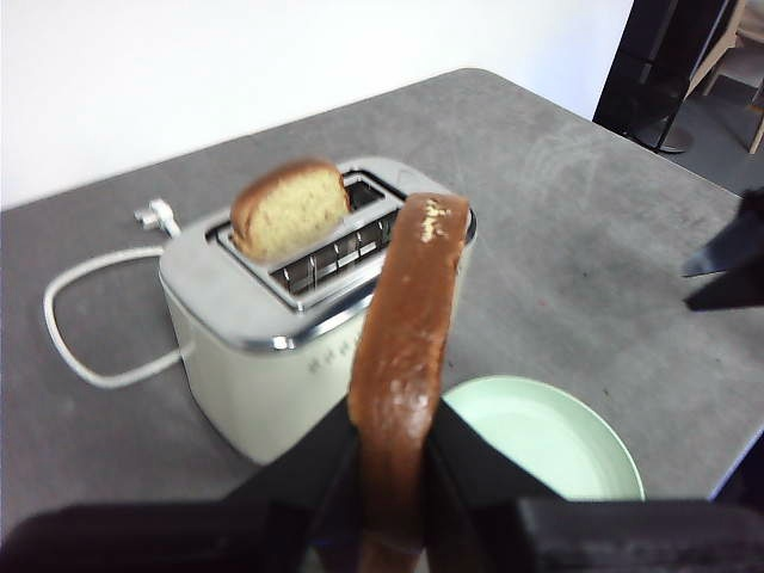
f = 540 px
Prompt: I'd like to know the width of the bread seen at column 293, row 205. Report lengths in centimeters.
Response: 6.1 cm.

